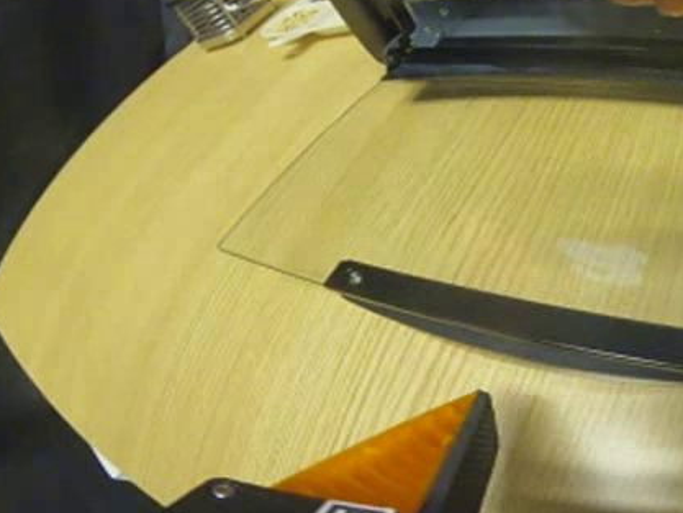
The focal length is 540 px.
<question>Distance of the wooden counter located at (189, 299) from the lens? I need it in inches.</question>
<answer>That's 13.9 in.</answer>
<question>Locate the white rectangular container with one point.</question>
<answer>I can't find the white rectangular container in this picture.</answer>
